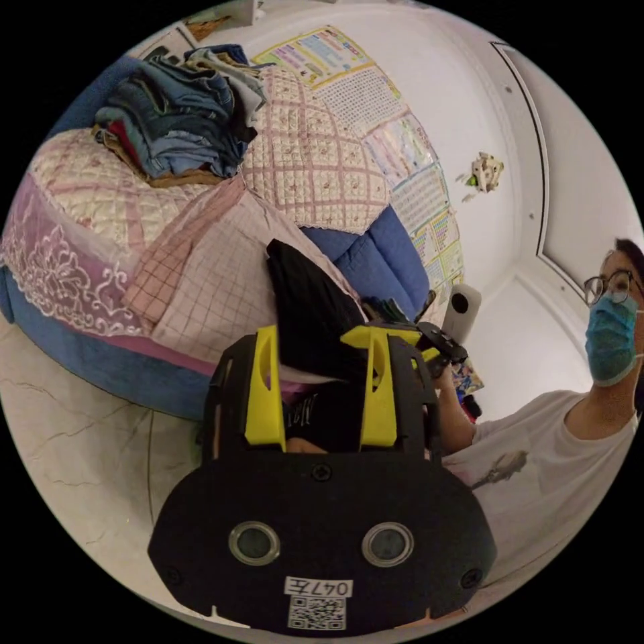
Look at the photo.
[request] How much deeper does point (446, 231) sit in the image than point (312, 236) in m?
[reply] Roughly 0.815 m.
[request] How much deeper does point (261, 317) sit in the image than point (426, 482) in m?
[reply] Roughly 0.338 m.
[request] How much deeper does point (378, 213) sit in the image than point (161, 308) in m?
[reply] Roughly 0.986 m.
[request] Quick check: how far is point (260, 228) from point (426, 482) in m?
[reply] Roughly 0.834 m.
[request] Is the separation between point (260, 228) and the camera under 1 m? (yes/no)
[reply] Yes.
